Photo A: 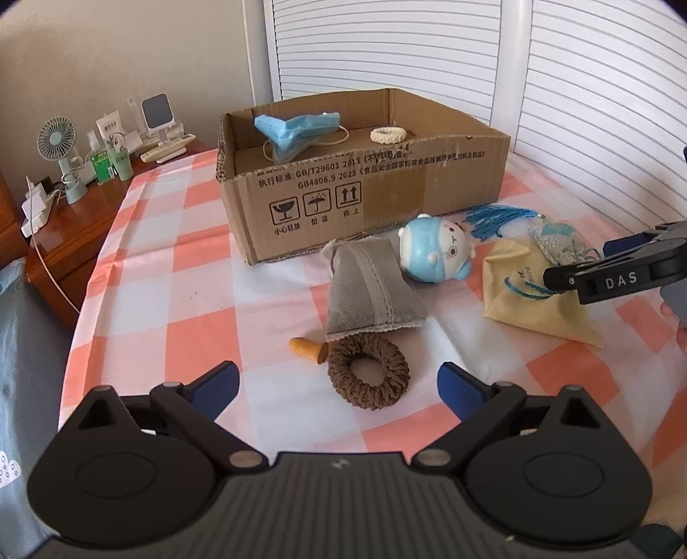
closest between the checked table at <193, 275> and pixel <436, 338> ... pixel <436, 338>
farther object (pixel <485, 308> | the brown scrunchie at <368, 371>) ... pixel <485, 308>
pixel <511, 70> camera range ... 35.3 centimeters
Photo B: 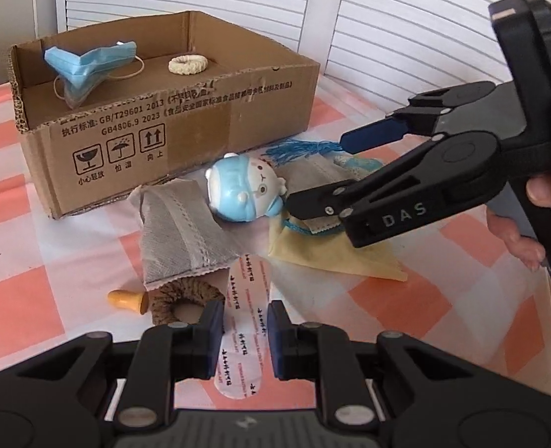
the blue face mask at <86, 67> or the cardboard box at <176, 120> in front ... the cardboard box
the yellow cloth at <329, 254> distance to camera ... 24.7 centimeters
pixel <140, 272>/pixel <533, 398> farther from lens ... pixel <140, 272>
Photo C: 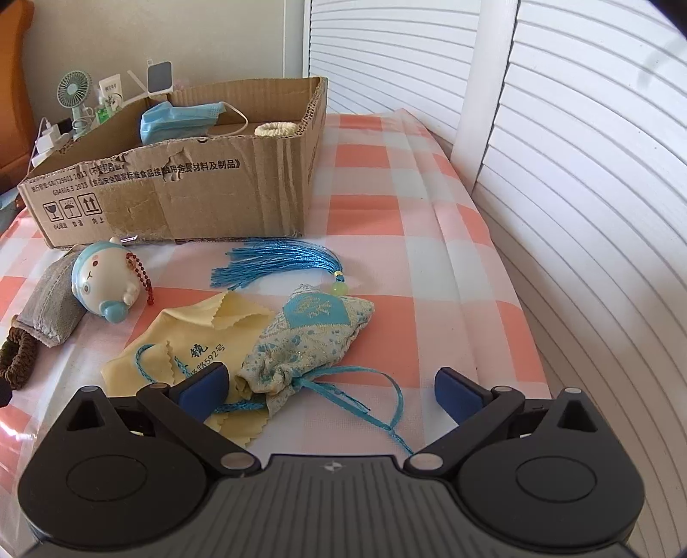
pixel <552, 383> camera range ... 28.4 centimeters
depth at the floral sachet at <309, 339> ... 14.6 centimeters
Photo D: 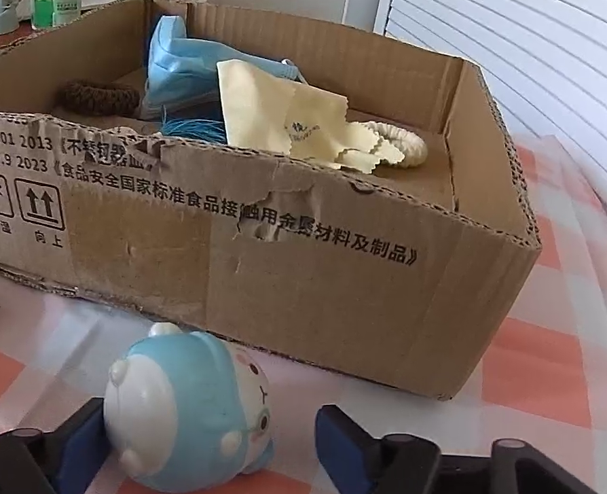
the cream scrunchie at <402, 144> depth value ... 29.4 centimeters
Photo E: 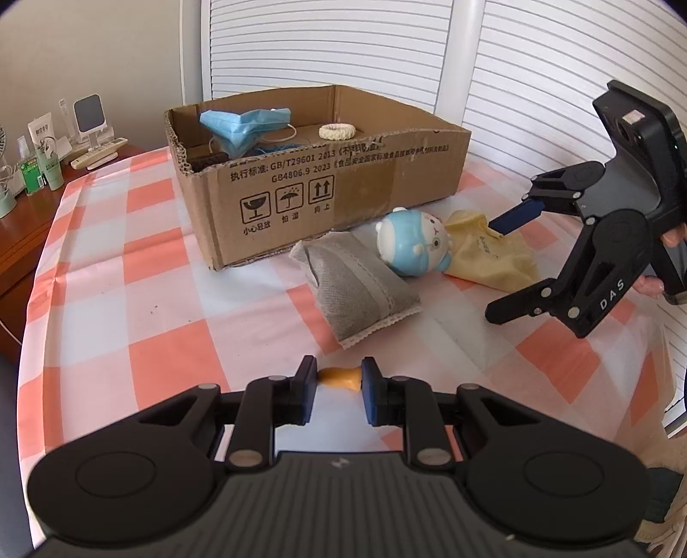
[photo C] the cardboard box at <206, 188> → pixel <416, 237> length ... 14.8 centimeters
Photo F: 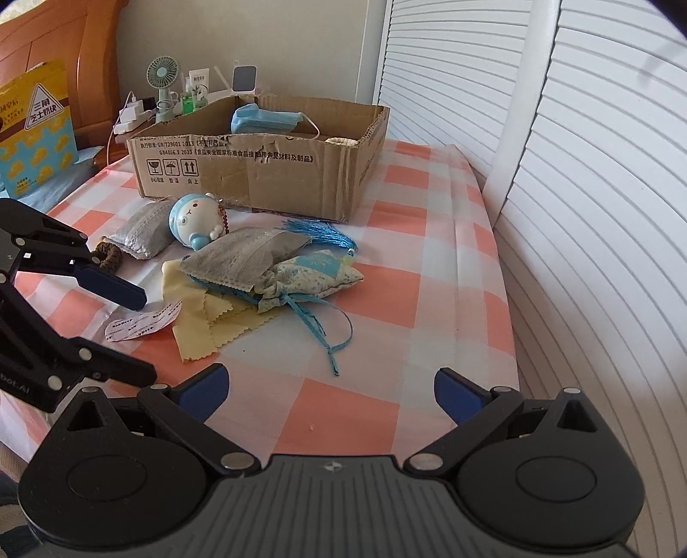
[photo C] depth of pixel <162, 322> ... 16.3 centimeters
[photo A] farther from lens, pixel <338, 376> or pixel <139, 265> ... pixel <139, 265>
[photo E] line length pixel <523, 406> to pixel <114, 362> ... 20.6 centimeters
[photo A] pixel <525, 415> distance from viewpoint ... 7.9 centimeters
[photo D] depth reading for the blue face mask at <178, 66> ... 26.9 centimeters
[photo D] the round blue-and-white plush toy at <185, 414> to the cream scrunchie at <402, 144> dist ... 22.6 centimeters
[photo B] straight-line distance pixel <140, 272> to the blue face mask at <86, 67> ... 21.6 centimeters
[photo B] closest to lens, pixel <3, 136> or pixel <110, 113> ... pixel <110, 113>
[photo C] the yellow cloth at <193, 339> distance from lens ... 16.0 centimeters
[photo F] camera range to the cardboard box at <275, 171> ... 26.4 centimeters
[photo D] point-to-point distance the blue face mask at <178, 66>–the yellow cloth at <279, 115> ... 6.5 centimeters
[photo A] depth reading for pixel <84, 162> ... 54.8 centimeters
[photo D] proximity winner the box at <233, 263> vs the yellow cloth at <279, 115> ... the box
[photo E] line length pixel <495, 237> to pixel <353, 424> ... 20.1 centimeters
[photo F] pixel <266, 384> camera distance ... 17.2 centimeters
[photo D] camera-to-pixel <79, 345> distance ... 17.3 centimeters
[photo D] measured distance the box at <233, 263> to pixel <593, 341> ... 19.1 centimeters
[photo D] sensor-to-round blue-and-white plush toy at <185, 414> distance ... 11.0 centimeters
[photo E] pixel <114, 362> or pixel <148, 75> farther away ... pixel <148, 75>
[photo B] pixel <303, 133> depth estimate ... 36.5 centimeters
